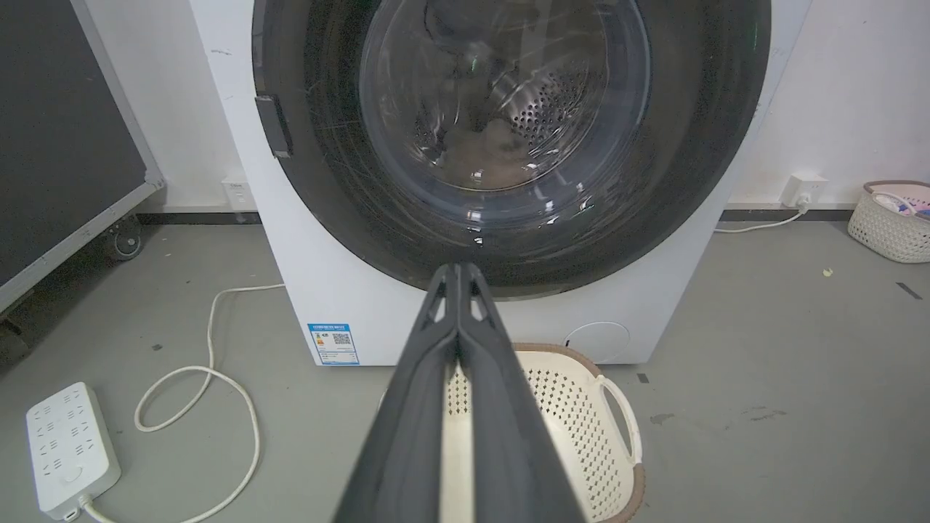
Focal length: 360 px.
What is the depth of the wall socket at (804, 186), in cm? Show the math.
True size ~ 11.1 cm
Edge pixels: (795, 207), (812, 172)
Size in pixels = sqrt((812 - 795)**2 + (207 - 172)**2) = 39 px
Distance from the camera = focal length * true size / size in pixels = 360 * 11.1 / 39 = 102.5 cm
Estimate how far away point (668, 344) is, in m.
0.724
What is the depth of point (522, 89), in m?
0.406
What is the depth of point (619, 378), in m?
0.663
